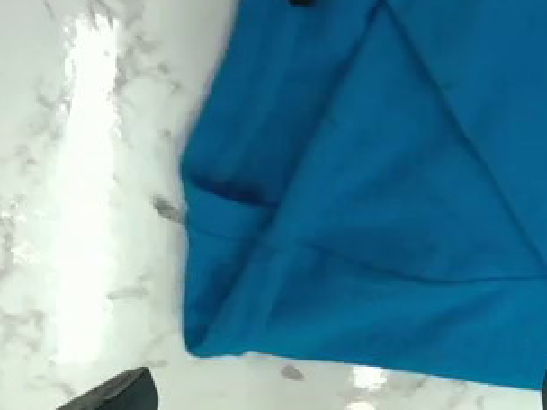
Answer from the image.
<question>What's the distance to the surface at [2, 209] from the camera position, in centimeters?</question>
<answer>The depth is 27.3 cm.</answer>
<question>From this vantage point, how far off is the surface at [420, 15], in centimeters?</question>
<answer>Somewhere near 25.7 cm.</answer>
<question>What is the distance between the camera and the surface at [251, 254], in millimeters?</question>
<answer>It's roughly 271 mm from the lens.</answer>
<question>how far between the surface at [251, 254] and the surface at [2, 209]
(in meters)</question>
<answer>Around 0.092 m.</answer>
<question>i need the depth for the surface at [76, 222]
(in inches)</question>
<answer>It's about 10.9 in away.</answer>
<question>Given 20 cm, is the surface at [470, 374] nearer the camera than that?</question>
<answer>Nope</answer>
